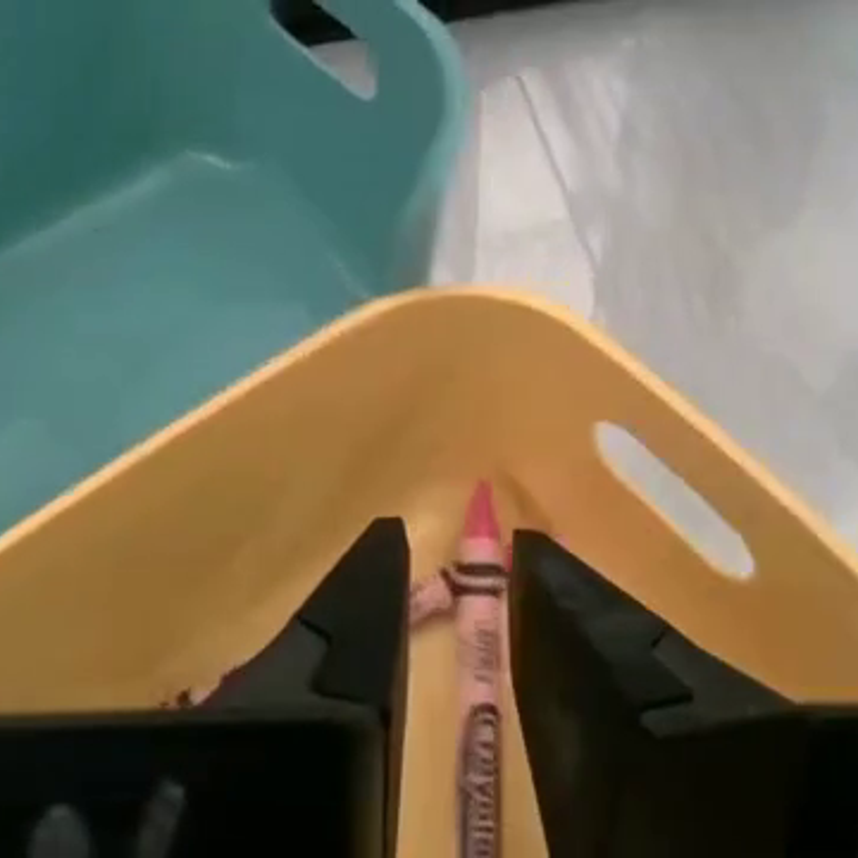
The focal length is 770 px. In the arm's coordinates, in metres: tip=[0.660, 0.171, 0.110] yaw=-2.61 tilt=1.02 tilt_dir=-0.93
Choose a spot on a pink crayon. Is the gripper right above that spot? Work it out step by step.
Pink crayon: at (477, 656)
Spot straight below the gripper: (483, 680)
Gap right in the image ≈ 0.000 m
Gap up in the image ≈ 0.004 m
Image right, in the arm's axes = (cos(yaw), sin(yaw)) = (cos(-2.61), sin(-2.61)) = (-0.862, -0.507)
Image up, in the arm's axes = (-sin(yaw), cos(yaw)) = (0.507, -0.862)
Move = gap right × image right + gap up × image up = 0.000 × (-0.862, -0.507) + 0.004 × (0.507, -0.862) = (0.002, -0.003) m
Goal = tip + move = (0.660, 0.171) + (0.002, -0.003) = (0.662, 0.168) m
Distance to move = √(0.002² + (-0.003)²) = 0.004 m
Lined up (within 0.02 m)? 0.004 < 0.02, so yes
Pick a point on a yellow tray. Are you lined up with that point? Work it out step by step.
Yellow tray: at (761, 515)
Spot straight below the gripper: (483, 680)
Gap right in the image ≈ 0.043 m
Gap up in the image ≈ 0.005 m
Image right, in the arm's axes = (cos(yaw), sin(yaw)) = (cos(-2.61), sin(-2.61)) = (-0.862, -0.507)
Image up, in the arm's axes = (-sin(yaw), cos(yaw)) = (0.507, -0.862)
Move = gap right × image right + gap up × image up = 0.043 × (-0.862, -0.507) + 0.005 × (0.507, -0.862) = (-0.035, -0.026) m
Goal = tip + move = (0.660, 0.171) + (-0.035, -0.026) = (0.625, 0.145) m
Distance to move = √((-0.035)² + (-0.026)²) = 0.044 m
Lined up (within 0.02 m)? 0.044 ≥ 0.02, so no
